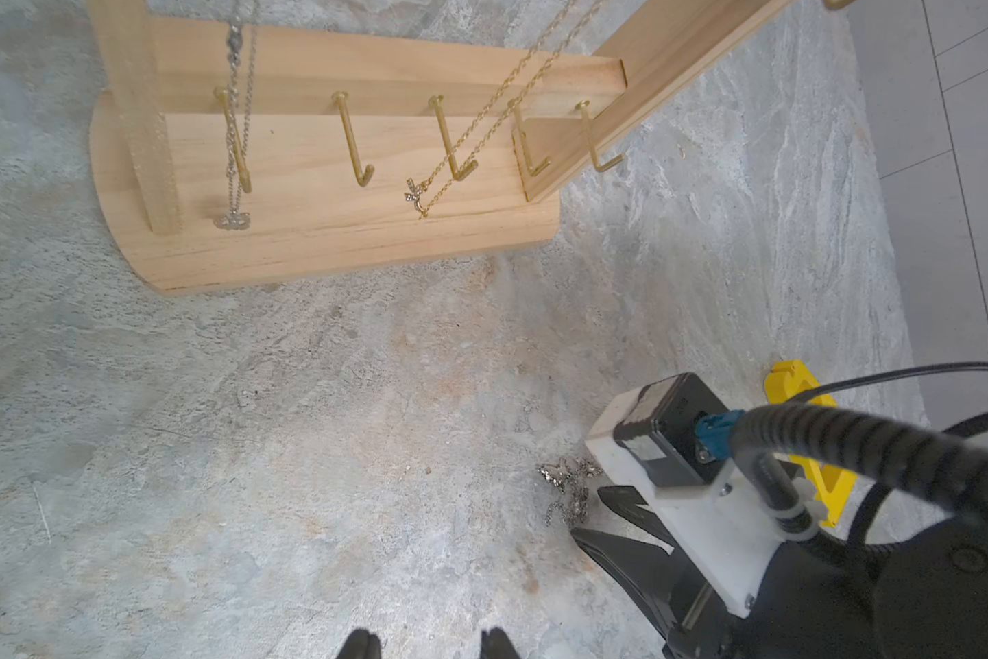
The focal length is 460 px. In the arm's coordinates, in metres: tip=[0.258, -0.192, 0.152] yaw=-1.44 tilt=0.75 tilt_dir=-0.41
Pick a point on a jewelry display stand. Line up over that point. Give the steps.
Jewelry display stand: at (328, 224)
Going straight down, the gripper lands at: (303, 538)
Error right in the picture ~ 0.004 m
Error up in the picture ~ 0.144 m
Picture right, in the arm's axes = (cos(yaw), sin(yaw)) = (cos(-1.44), sin(-1.44)) = (0.130, -0.991)
Picture up, in the arm's axes = (-sin(yaw), cos(yaw)) = (0.991, 0.130)
Move = error right * picture right + error up * picture up = 0.004 * (0.130, -0.991) + 0.144 * (0.991, 0.130) = (0.143, 0.015) m
Target = tip + move = (0.258, -0.192) + (0.143, 0.015) = (0.401, -0.177) m
Length of the move = sqrt(0.143**2 + 0.015**2) = 0.144 m
Lined up before the move (within 0.02 m)? 0.144 >= 0.02, so no
